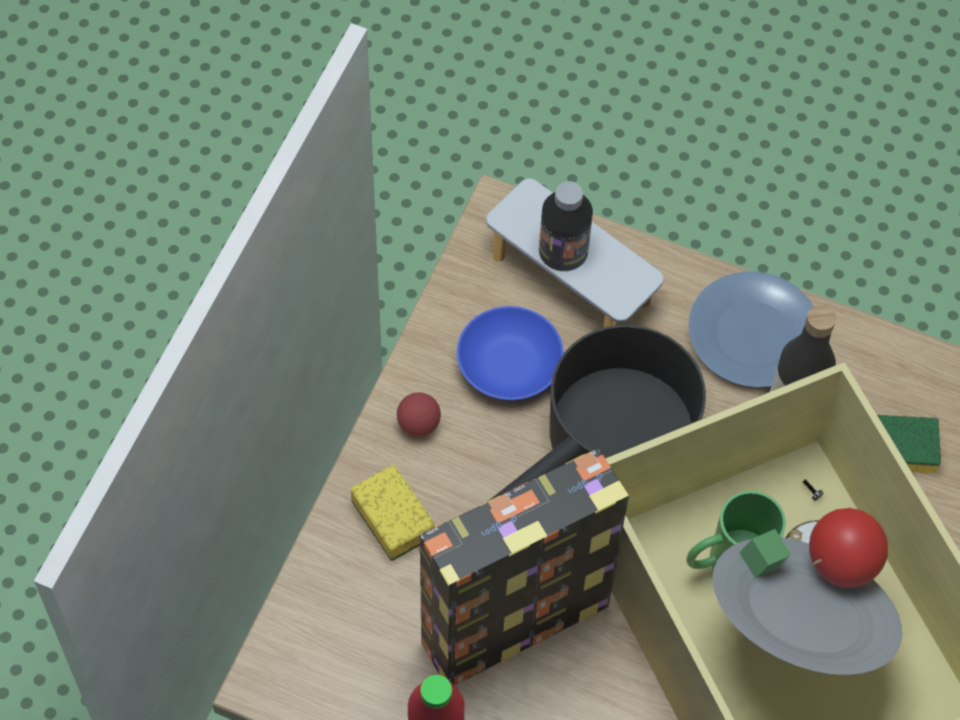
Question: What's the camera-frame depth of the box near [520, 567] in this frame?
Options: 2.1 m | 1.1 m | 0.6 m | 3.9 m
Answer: 2.1 m

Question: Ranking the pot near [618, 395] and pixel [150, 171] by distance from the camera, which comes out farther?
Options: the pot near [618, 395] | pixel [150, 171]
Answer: pixel [150, 171]

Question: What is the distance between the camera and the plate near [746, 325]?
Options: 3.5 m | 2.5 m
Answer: 2.5 m

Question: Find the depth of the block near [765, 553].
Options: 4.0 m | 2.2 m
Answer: 2.2 m

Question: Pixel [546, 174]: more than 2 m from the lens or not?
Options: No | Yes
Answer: Yes

